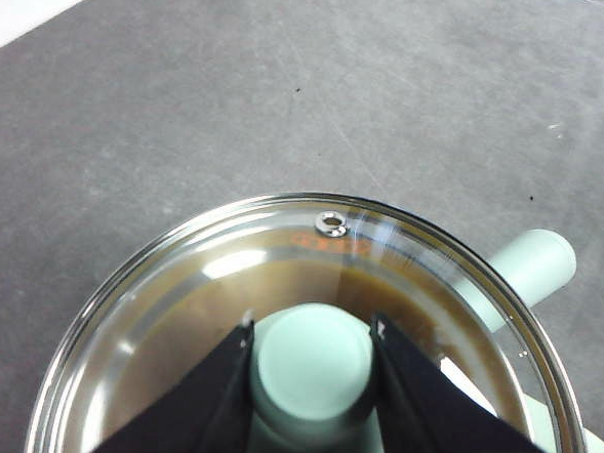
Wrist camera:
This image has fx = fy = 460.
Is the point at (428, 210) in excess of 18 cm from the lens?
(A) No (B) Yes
(B) Yes
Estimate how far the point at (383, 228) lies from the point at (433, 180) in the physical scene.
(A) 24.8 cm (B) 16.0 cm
(A) 24.8 cm
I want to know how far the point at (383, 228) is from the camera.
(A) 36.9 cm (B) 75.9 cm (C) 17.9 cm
(C) 17.9 cm
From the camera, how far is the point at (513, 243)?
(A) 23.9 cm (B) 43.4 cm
(A) 23.9 cm
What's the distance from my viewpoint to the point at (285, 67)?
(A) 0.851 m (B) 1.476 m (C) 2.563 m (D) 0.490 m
(D) 0.490 m
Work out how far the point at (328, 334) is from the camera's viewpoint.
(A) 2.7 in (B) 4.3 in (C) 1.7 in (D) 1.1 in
(B) 4.3 in
